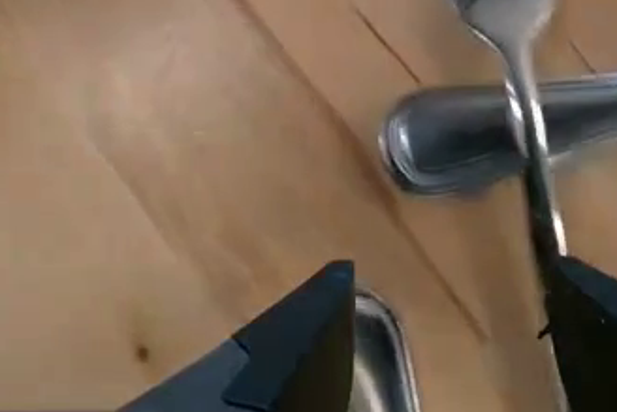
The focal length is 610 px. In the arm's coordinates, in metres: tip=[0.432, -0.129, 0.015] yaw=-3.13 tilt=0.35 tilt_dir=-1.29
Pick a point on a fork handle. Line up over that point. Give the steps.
Fork handle: at (537, 200)
Where the gripper would land: (459, 268)
Error right in the picture ≈ 0.016 m
Error up in the picture ≈ 0.015 m
Picture right, in the arm's axes = (cos(yaw), sin(yaw)) = (cos(-3.13), sin(-3.13)) = (-1.000, -0.012)
Picture up, in the arm's axes = (-sin(yaw), cos(yaw)) = (0.012, -1.000)
Move = error right × picture right + error up × picture up = 0.016 × (-1.000, -0.012) + 0.015 × (0.012, -1.000) = (-0.016, -0.015) m
New position = tip + move = (0.432, -0.129) + (-0.016, -0.015) = (0.416, -0.144) m
Length of the move = √((-0.016)² + (-0.015)²) = 0.022 m
Lined up before the move (within 0.02 m)? 0.022 ≥ 0.02, so no
